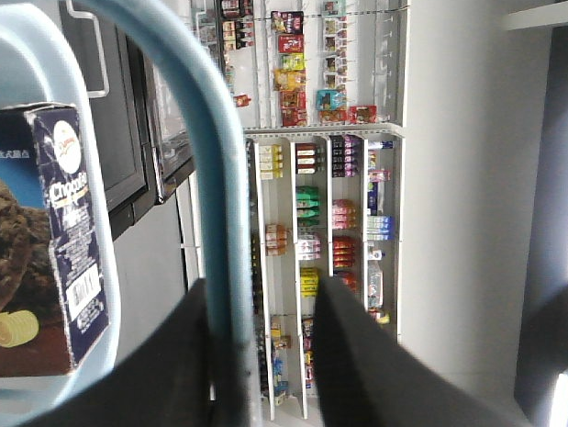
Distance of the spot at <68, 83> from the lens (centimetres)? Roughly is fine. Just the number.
23
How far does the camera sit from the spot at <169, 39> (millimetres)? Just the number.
79
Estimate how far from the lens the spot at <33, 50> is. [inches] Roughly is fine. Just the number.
9
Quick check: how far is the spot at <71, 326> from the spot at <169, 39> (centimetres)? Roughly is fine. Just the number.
19
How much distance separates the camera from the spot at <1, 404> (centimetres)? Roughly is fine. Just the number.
22
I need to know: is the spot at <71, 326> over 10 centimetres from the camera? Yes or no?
yes
